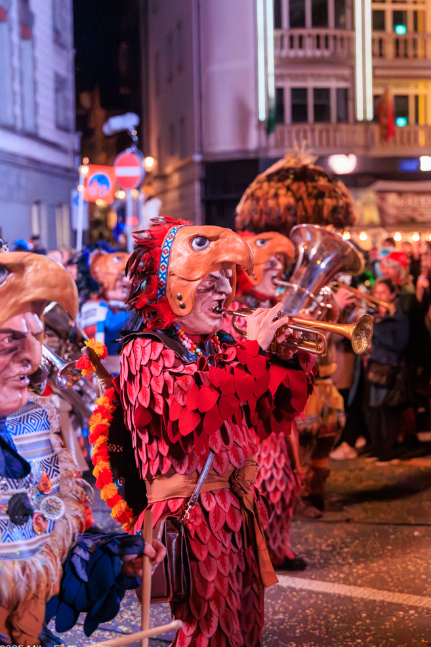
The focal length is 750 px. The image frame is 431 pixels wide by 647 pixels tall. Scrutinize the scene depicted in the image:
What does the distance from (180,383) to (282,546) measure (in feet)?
7.33

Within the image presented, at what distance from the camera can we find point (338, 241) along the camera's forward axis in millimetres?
5323

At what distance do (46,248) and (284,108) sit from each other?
6.92m

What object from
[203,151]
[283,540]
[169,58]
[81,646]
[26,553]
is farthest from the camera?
[203,151]

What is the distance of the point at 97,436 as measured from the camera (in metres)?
2.92

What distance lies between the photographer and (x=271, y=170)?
6085mm

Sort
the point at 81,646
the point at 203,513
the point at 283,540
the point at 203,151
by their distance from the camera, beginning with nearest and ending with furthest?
the point at 203,513
the point at 81,646
the point at 283,540
the point at 203,151

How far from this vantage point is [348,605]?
403 centimetres

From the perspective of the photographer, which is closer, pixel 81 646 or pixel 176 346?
pixel 176 346

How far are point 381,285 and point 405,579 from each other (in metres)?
3.65

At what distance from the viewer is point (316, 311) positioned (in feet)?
17.0

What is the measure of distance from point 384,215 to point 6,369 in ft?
48.5

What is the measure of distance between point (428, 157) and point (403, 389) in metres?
8.85

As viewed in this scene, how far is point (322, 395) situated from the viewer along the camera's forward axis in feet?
18.2

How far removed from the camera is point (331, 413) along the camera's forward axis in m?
5.52

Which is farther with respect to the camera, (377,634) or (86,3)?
(86,3)

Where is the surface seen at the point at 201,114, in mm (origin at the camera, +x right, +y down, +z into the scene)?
(-213, -3236, 11665)

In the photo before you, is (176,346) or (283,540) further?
(283,540)

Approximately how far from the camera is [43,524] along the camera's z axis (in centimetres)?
203

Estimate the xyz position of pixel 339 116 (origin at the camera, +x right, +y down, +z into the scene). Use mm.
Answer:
(2344, -3913, 14245)

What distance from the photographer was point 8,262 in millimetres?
1913

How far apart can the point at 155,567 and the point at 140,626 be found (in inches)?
61.0

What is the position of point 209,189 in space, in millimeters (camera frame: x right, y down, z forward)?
(-110, -2481, 14005)
